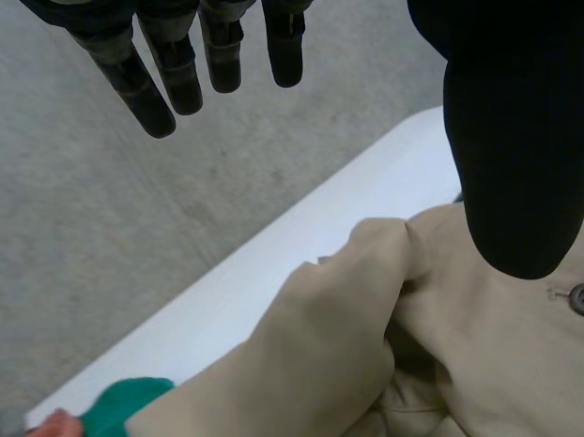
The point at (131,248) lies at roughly 61.6 centimeters from the camera.
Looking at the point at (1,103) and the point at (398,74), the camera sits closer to the point at (1,103).
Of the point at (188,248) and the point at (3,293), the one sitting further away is the point at (188,248).
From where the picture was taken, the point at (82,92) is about 57.2 centimeters away.
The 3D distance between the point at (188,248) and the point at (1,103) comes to 34.3 centimeters.
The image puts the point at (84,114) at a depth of 57.5 centimeters.
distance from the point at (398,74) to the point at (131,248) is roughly 74.9 centimeters
